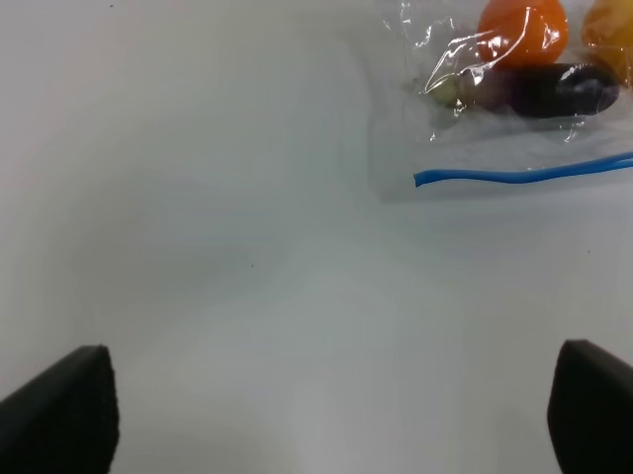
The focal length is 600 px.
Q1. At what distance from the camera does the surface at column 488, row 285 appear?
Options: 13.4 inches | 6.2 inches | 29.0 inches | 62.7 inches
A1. 13.4 inches

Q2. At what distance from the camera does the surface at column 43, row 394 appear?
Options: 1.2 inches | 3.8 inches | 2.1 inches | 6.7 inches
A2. 3.8 inches

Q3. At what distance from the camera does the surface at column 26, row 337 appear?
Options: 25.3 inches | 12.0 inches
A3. 12.0 inches

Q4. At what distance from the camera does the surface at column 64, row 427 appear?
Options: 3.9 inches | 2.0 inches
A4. 3.9 inches

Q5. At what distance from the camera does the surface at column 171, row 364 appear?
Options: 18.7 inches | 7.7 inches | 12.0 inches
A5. 12.0 inches

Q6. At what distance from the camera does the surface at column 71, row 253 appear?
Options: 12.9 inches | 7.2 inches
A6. 12.9 inches

